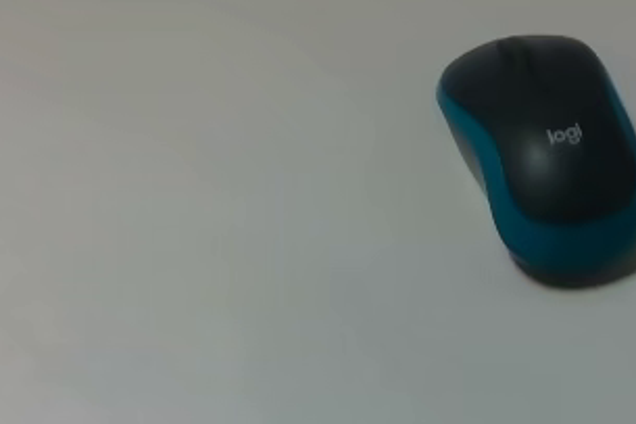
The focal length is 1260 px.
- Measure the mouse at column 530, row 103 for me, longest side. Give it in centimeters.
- The physical length of the mouse at column 530, row 103 comes to roughly 9.2 cm.
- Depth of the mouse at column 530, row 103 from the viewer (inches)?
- The depth of the mouse at column 530, row 103 is 16.5 in.
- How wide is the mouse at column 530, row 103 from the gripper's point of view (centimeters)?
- The width of the mouse at column 530, row 103 is 5.2 cm.
